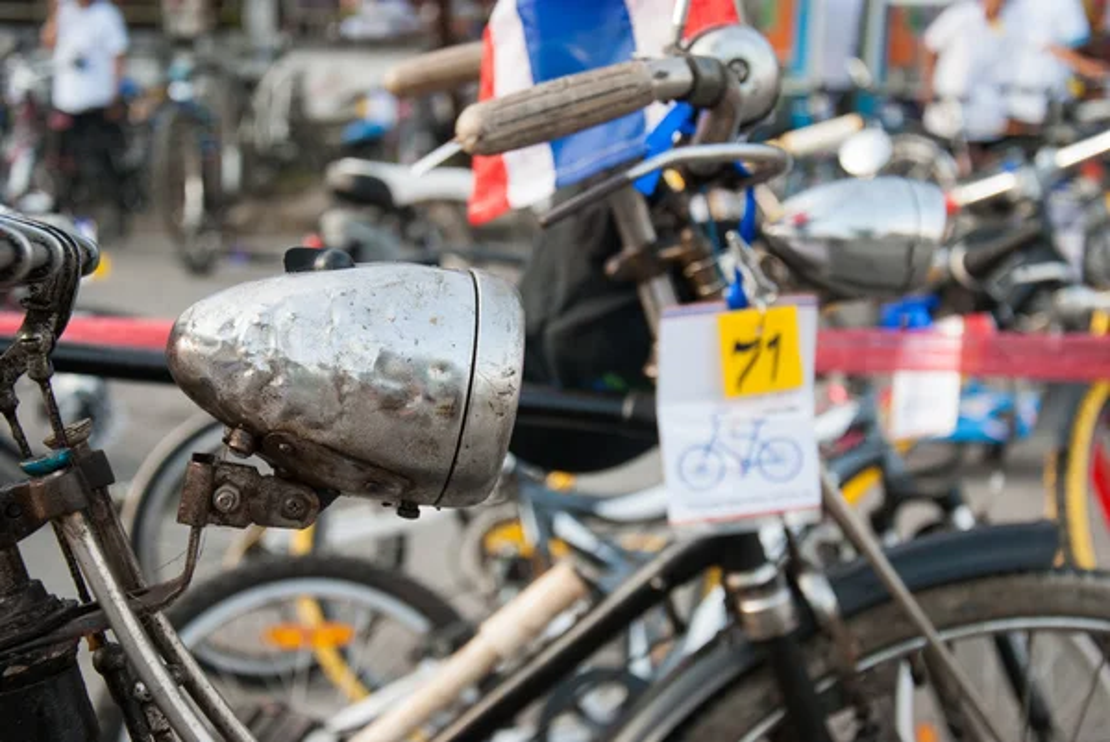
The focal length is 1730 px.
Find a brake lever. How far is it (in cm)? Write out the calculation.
Position in the image: (681, 156)
Endpoints: (541, 217), (785, 150)
Span in pixels = √((785 − 541)² + (217 − 150)²) = 253 px
Real span ≈ 14.7 cm
Depth = focal length × real span / span in pixels = 1730 × 14.7 / 253 = 100.5 cm
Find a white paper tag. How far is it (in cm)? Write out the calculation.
Position in the image: (735, 422)
Endpoints: (718, 306), (753, 528)
Span in pixels = √((753 − 718)² + (528 − 306)²) = 225 px
Real span ≈ 14.0 cm
Depth = focal length × real span / span in pixels = 1730 × 14.0 / 225 = 107.6 cm
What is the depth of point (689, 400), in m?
1.07
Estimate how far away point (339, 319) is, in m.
0.82
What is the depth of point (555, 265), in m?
1.26
